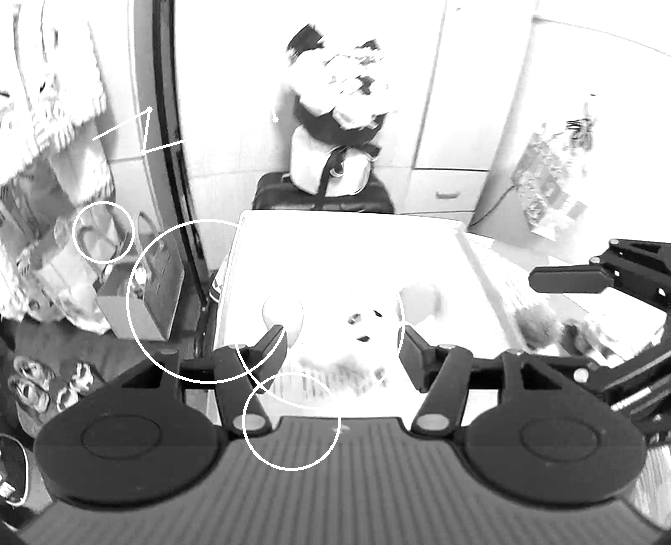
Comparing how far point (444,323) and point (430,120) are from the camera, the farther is point (430,120).
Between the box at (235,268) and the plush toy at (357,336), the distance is five inches.
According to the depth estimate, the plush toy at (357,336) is ten inches from the camera.
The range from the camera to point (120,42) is twenty-two inches.
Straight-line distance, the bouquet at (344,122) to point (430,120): eighteen inches.
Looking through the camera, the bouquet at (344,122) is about twenty-one inches away.
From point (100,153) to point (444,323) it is forty-one inches.
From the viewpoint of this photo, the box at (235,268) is nine inches away.
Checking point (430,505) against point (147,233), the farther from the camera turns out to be point (147,233).
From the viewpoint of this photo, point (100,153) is twenty-nine inches away.
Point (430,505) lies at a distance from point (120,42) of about forty-one inches.
